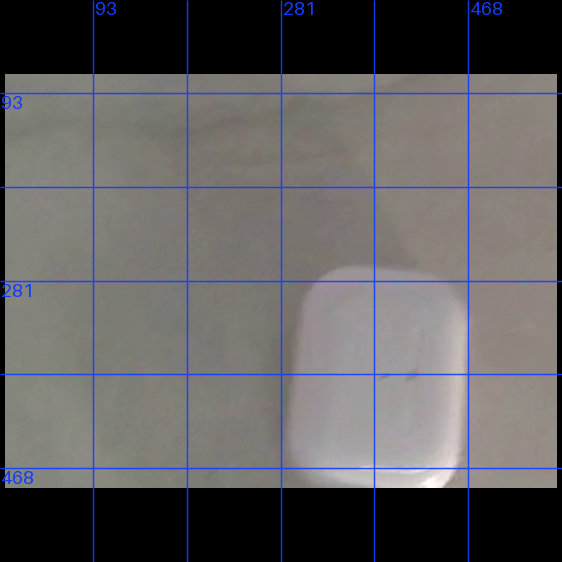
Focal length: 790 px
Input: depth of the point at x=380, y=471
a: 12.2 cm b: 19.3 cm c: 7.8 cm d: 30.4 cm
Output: b
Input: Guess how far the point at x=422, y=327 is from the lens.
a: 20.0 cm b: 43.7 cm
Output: a
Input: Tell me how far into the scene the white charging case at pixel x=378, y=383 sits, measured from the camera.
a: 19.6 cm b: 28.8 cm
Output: a
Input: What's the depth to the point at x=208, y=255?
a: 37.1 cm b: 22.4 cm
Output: b
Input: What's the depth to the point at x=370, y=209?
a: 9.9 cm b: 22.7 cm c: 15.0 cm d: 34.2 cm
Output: b
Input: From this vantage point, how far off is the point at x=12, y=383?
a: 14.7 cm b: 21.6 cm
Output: b
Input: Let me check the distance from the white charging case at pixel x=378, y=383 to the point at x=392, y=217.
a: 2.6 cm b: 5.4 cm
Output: b
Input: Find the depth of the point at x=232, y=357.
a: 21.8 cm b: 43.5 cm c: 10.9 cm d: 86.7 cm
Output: a
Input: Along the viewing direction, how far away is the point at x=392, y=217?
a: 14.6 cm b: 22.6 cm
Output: b
